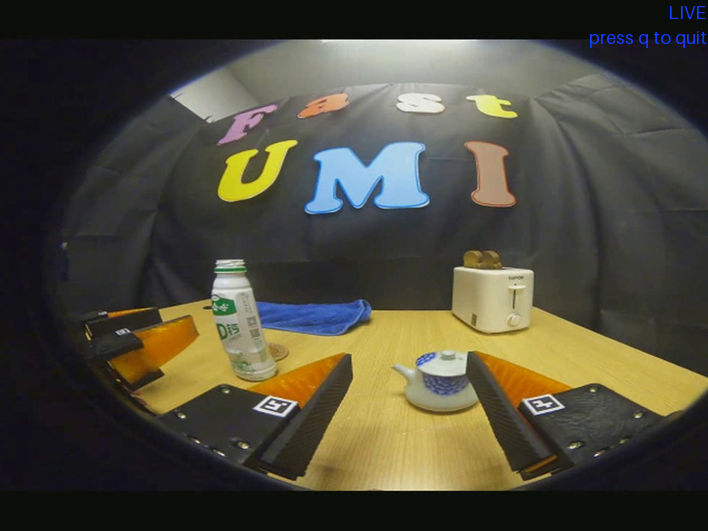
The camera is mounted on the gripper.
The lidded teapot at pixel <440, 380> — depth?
17.9 centimetres
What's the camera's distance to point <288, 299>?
72.2 centimetres
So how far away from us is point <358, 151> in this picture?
68.4 centimetres
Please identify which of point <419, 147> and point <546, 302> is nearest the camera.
point <546, 302>
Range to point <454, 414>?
17.3 centimetres
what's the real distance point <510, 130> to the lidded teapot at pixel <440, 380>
93.8 centimetres
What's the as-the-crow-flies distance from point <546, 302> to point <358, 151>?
81.3 centimetres
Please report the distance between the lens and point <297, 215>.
70.0 centimetres
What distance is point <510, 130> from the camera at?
57.9 centimetres
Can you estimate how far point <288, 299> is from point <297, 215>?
29.6 centimetres
